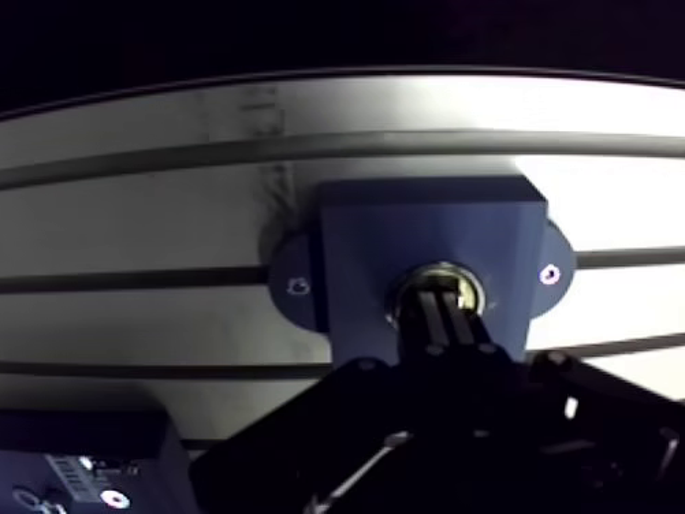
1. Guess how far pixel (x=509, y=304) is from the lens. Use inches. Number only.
7.0
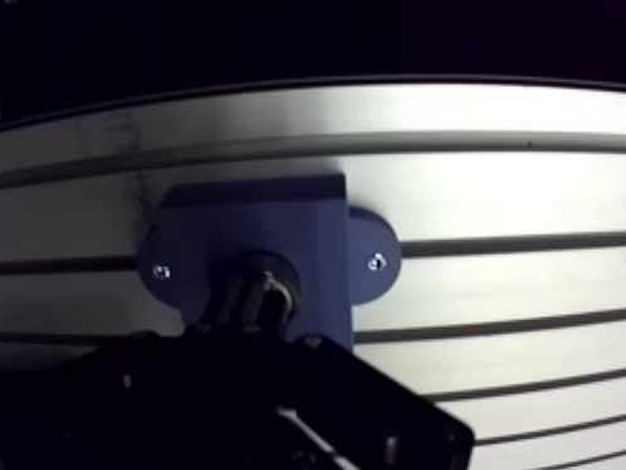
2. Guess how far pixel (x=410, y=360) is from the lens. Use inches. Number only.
9.6
